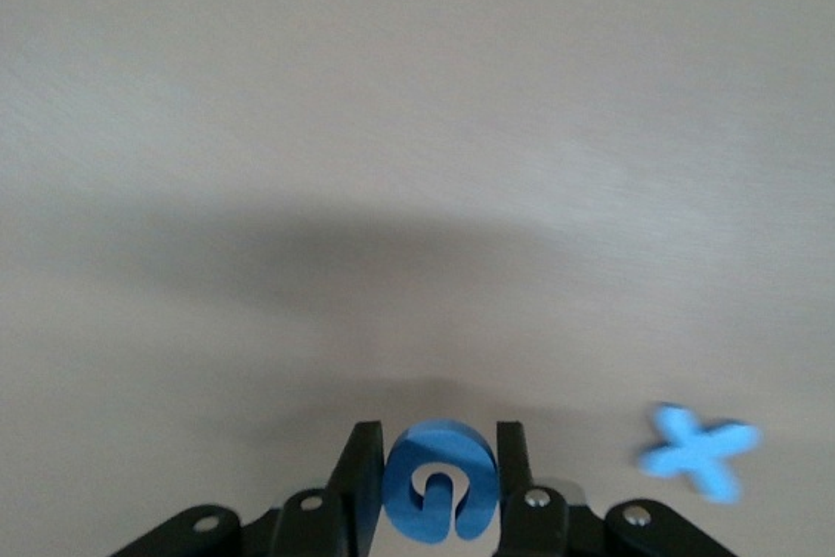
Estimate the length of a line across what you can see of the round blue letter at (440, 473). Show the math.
True span ≈ 2.9 cm
Edge pixels: (440, 420), (440, 541)
Span in the image = 541 - 420 = 121 px
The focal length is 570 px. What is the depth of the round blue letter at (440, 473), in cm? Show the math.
Depth = focal length · true span / span in the image = 570 · 2.9 / 121 = 13.7 cm
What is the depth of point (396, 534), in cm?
20.2
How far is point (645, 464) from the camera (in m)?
0.20
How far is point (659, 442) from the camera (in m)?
0.20
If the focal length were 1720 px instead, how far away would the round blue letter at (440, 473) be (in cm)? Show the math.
Depth = focal length · true span / span in the image = 1720 · 2.9 / 121 = 41.2 cm
